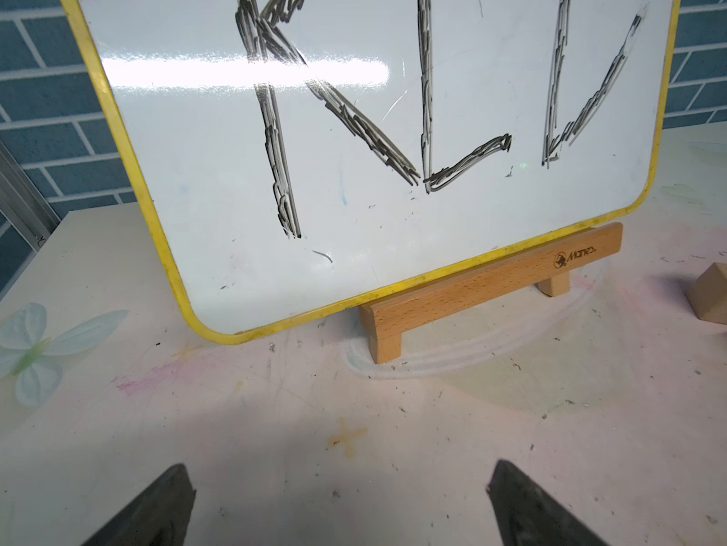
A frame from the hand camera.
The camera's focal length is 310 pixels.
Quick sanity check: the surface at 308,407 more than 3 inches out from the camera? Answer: yes
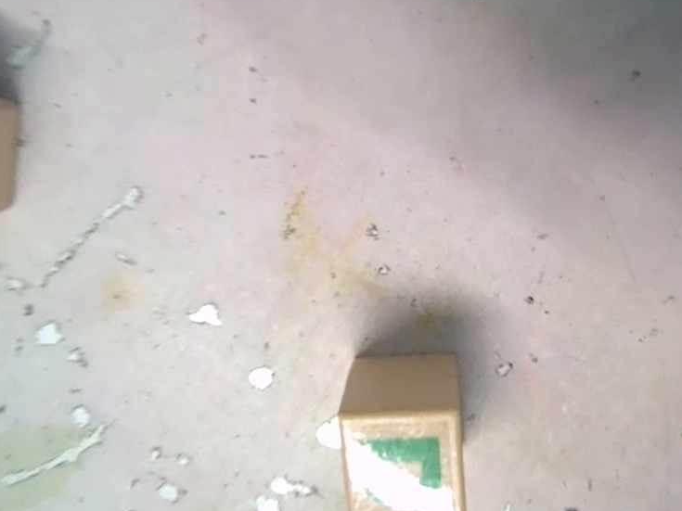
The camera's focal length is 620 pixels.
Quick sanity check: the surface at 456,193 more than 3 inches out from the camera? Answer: yes
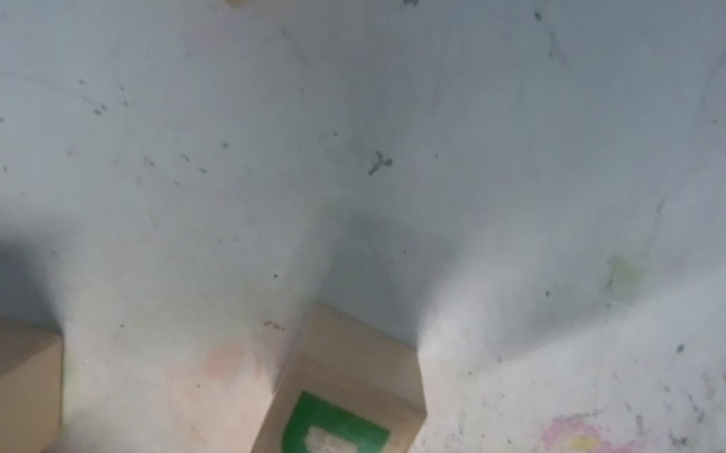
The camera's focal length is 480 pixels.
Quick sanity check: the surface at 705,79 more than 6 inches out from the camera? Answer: no
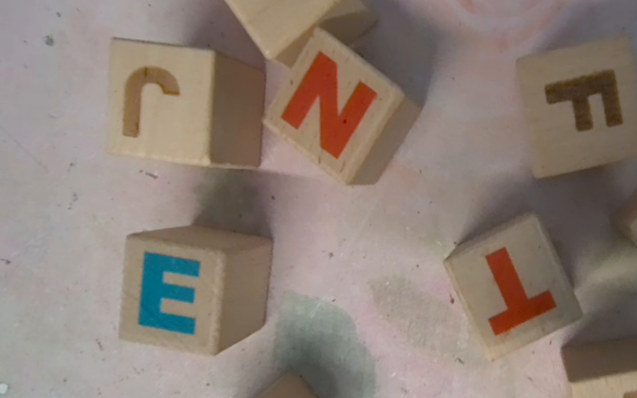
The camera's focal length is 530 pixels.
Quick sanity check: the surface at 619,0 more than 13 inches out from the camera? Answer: no
